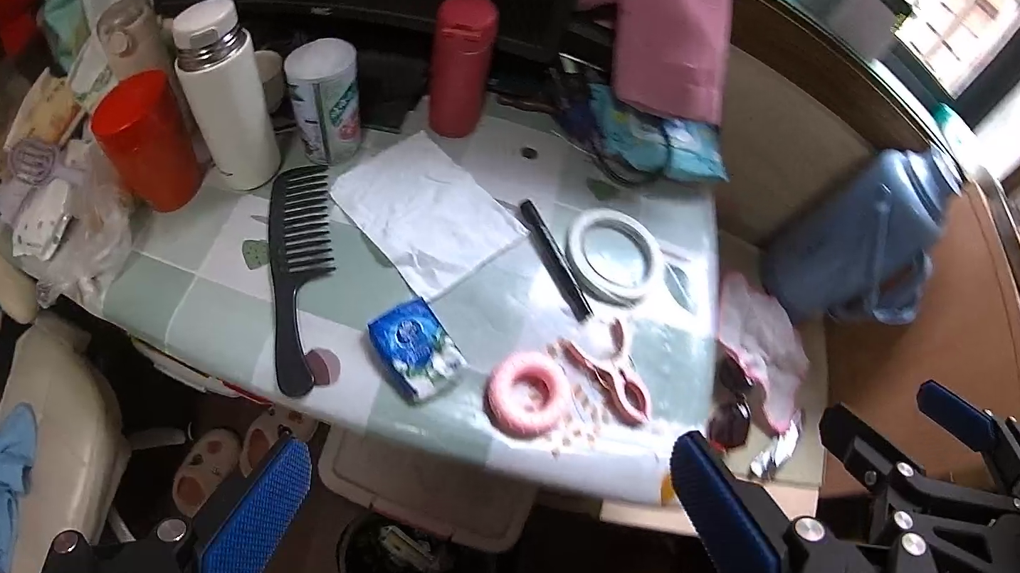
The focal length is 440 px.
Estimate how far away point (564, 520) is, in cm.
100.5
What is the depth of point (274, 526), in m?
0.10
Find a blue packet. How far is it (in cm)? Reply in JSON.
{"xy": [414, 358], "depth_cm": 34.2}
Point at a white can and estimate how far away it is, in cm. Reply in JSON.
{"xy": [324, 102], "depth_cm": 33.8}
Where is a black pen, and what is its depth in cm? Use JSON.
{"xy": [551, 259], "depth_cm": 40.5}
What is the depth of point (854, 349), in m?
0.55
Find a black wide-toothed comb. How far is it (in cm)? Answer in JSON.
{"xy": [295, 269], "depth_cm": 36.3}
